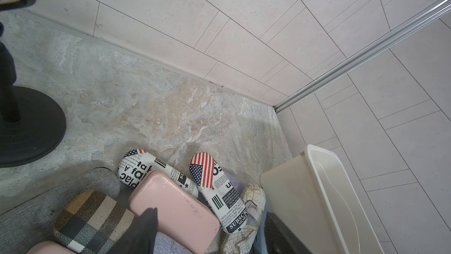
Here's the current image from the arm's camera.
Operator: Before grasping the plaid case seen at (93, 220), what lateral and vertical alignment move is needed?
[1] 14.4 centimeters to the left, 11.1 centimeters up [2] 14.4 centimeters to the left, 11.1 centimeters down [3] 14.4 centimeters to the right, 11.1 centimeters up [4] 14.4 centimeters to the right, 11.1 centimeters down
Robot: 2
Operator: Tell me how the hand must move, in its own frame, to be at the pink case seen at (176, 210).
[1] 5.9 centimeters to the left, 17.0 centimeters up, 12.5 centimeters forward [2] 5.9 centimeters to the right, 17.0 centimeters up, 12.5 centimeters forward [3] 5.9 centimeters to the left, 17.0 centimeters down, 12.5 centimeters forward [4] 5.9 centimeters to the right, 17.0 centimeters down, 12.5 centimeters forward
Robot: 3
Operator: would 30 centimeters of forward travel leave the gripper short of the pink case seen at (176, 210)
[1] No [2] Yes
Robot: 1
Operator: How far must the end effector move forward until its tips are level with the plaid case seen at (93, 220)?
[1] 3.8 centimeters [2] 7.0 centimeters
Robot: 2
